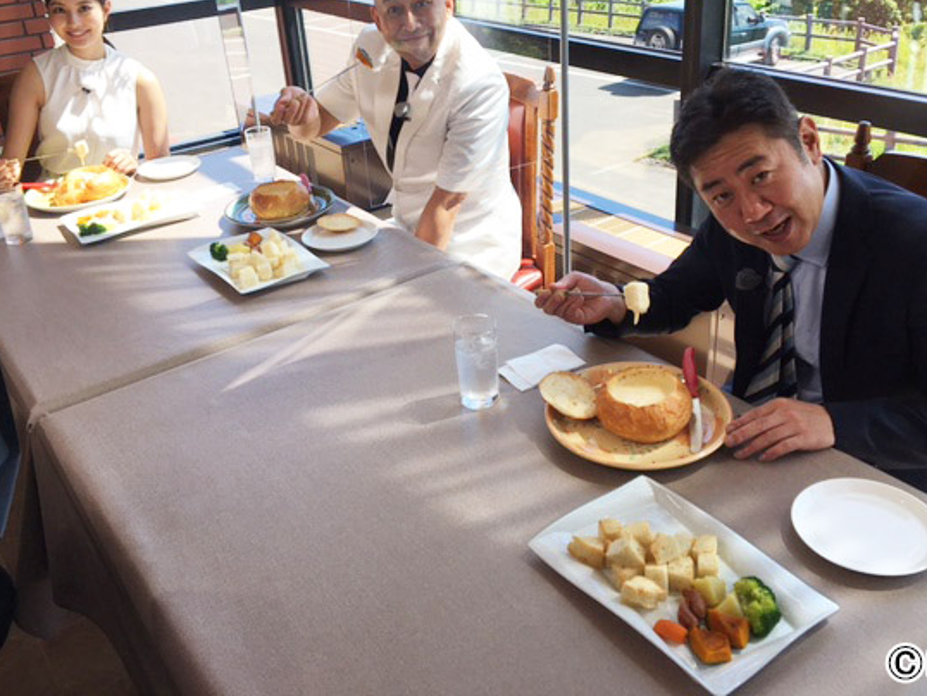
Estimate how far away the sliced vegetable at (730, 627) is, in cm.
84.1
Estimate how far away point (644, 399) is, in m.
1.165
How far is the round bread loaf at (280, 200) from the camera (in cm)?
205.3
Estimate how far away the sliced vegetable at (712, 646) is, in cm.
82.5
